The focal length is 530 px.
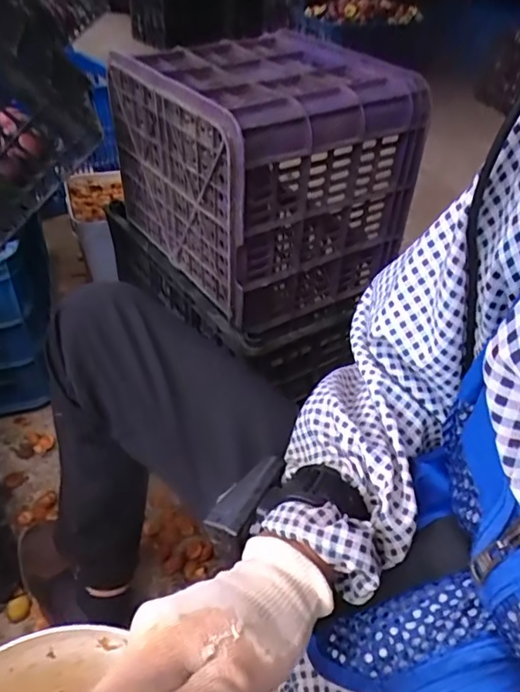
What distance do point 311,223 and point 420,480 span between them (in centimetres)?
45.0

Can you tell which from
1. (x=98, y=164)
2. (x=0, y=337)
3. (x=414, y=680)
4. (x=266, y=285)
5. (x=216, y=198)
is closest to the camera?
(x=414, y=680)

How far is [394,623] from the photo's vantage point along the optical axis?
30.5cm

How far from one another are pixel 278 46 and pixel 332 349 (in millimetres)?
486

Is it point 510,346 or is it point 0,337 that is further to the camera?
point 0,337

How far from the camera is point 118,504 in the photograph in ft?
1.822

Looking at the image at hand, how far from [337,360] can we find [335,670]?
0.548 m

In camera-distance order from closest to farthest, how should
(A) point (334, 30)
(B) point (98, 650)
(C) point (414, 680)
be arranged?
(C) point (414, 680) < (B) point (98, 650) < (A) point (334, 30)

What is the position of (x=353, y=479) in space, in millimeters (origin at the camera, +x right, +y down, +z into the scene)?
(59, 84, 329)

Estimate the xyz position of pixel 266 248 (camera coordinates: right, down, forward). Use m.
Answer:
(0.009, -0.127, 0.687)

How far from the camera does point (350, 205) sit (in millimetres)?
729

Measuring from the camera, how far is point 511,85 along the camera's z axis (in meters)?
2.446

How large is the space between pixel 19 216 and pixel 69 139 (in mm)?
148

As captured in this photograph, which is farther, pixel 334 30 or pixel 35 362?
pixel 334 30

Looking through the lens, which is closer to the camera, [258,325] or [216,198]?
[216,198]

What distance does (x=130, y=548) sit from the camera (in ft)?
1.907

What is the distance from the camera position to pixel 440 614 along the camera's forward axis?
11.61 inches

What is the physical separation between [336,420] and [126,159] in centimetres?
69.3

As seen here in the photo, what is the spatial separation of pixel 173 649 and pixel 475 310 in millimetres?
246

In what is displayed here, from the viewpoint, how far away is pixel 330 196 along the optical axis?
69.9cm

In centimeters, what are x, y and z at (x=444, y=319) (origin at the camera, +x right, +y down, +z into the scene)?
(11.0, -1.6, 31.4)

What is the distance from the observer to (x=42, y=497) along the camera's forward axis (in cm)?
81.3

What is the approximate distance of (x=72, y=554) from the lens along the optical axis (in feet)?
1.883
